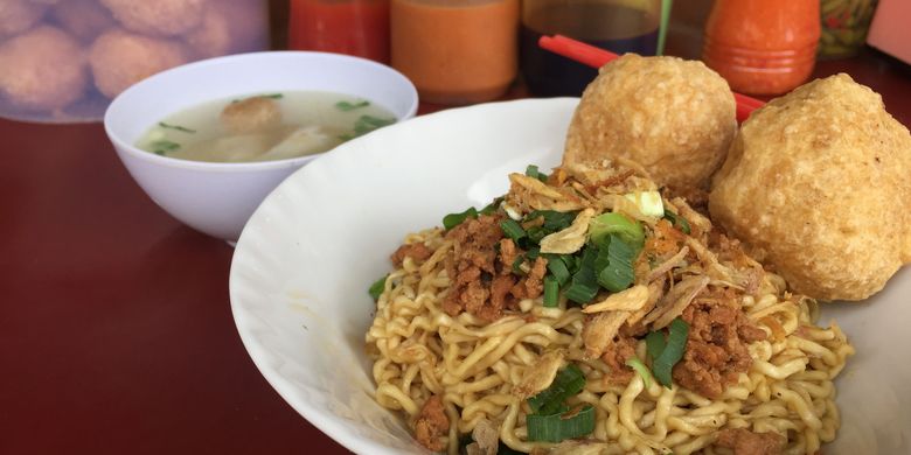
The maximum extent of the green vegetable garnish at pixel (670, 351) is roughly 1.8 cm.
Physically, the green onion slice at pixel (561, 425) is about 1.8 cm in length.
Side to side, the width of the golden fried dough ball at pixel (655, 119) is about 5.1 cm.
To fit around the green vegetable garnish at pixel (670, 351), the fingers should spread 1.1 cm.
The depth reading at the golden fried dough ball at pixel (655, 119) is 34.3 cm.
